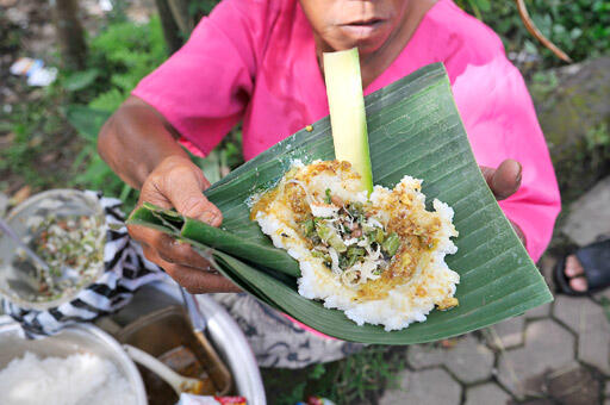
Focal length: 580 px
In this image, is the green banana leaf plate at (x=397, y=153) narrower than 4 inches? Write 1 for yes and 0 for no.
0

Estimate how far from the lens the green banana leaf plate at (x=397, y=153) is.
24.2 inches

